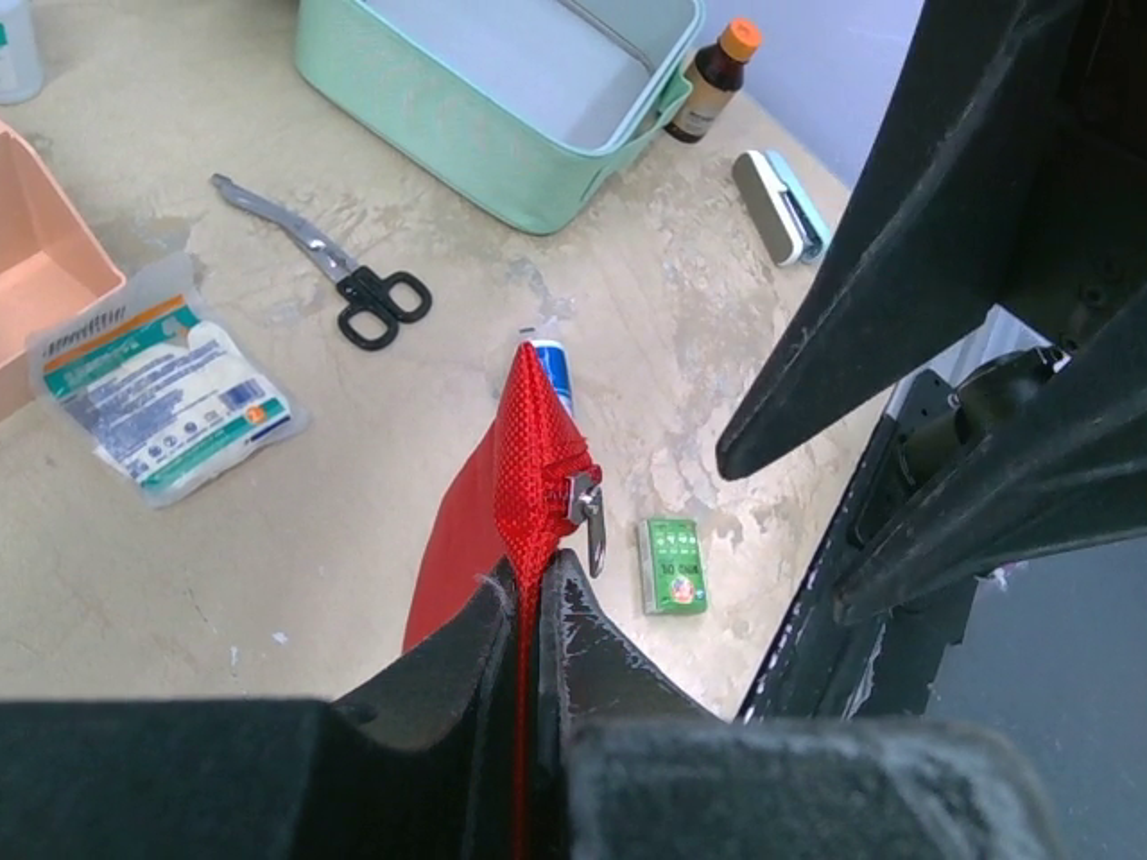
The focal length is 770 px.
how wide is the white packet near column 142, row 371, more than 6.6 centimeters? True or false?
True.

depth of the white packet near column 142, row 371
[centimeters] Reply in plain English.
Looking through the camera, the white packet near column 142, row 371 is about 38.8 centimeters away.

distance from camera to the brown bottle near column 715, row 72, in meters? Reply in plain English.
The z-distance from the camera to the brown bottle near column 715, row 72 is 0.597 meters.

